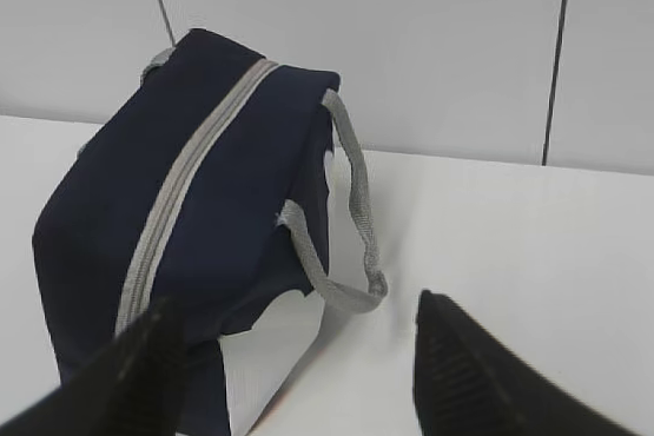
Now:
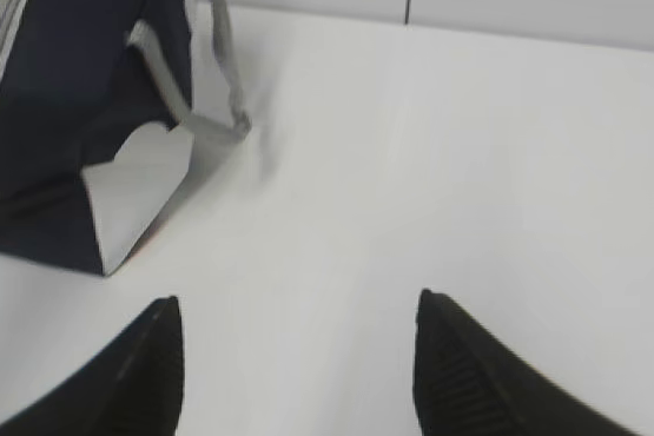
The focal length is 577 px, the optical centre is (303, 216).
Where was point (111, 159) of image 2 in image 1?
[249, 328]
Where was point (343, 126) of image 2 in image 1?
[479, 281]
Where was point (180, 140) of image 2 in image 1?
[314, 304]
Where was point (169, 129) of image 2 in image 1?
[304, 295]
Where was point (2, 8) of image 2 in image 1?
[165, 194]
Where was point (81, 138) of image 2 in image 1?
[226, 313]
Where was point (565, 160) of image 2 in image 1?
out of view
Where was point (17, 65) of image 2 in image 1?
[174, 248]
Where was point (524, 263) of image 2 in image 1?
out of view
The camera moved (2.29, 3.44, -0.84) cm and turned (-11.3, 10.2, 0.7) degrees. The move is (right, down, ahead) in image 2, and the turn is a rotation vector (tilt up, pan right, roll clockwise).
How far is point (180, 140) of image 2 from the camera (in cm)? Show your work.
Same point in image 1: (314, 304)
Lens distortion: small
With the camera's turn undone = (314, 304) rotated by (11.3, -10.2, -0.7) degrees = (211, 190)
Disparity in y = 190 − 140 = 50 px
Pixels from centre = 190 − 216 = -26 px
Depth = (focal length × move down − pixels from centre × move ahead) / disparity = (577 × 3.44 − (-26) × (-0.84)) / 50 = (1984.88 − 21.84) / 50 = 1963.04 / 50 = 39.3 cm
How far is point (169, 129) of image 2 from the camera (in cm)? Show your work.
Same point in image 1: (304, 295)
Lens distortion: small
With the camera's turn undone = (304, 295) rotated by (11.3, -10.2, -0.7) degrees = (201, 181)
Disparity in y = 181 − 129 = 52 px
Pixels from centre = 181 − 216 = -35 px
Depth = (focal length × move down − pixels from centre × move ahead) / disparity = (577 × 3.44 − (-35) × (-0.84)) / 52 = (1984.88 − 29.4) / 52 = 1955.48 / 52 = 37.6 cm
